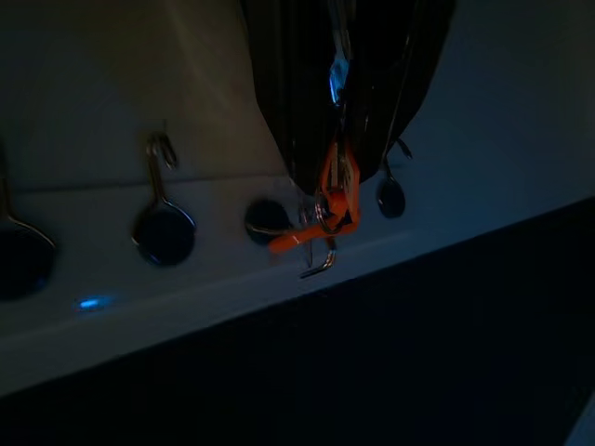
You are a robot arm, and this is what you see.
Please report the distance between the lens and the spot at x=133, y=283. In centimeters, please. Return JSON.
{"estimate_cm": 11.9}
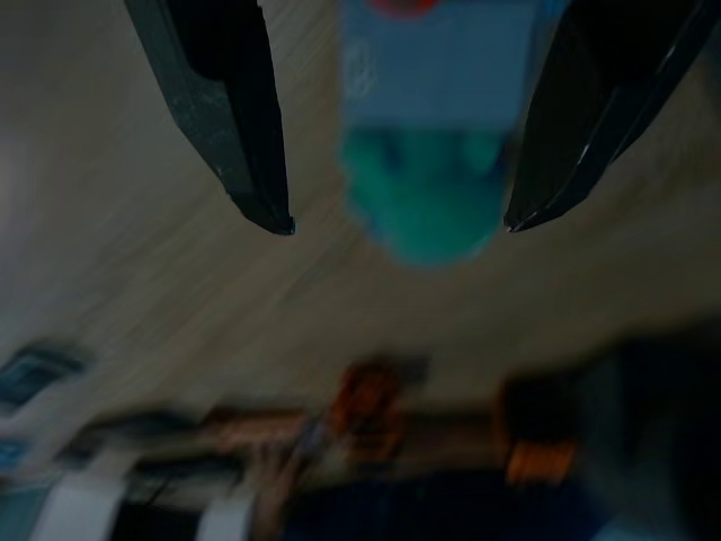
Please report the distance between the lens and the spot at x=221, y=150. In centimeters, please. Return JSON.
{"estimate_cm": 7.2}
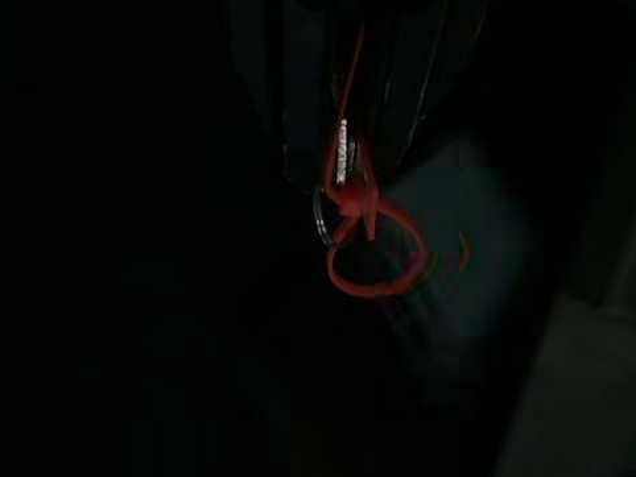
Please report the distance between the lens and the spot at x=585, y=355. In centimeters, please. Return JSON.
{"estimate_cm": 85.8}
